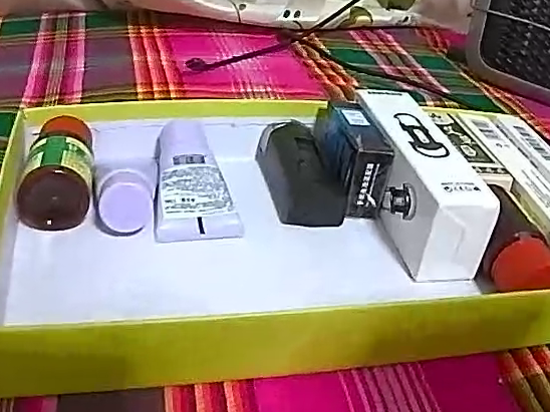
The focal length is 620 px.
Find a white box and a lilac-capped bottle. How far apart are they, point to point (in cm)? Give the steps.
White box: at (432, 194), depth ≈ 23.2 cm
Lilac-capped bottle: at (122, 204), depth ≈ 24.6 cm
Gap in the image plane ≈ 12.3 cm
Depth gap = 24.6 − 23.2 = 1.4 cm
Total distance = √(gap in the image plane² + depth gap²) = √(12.3² + 1.4²) = 12.4 cm
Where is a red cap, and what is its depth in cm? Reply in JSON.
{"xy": [69, 127], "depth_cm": 27.0}
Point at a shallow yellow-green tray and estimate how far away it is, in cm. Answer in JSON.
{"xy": [306, 345], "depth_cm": 20.3}
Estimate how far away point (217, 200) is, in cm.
27.0
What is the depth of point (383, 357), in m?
0.217
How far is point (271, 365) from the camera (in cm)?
20.8
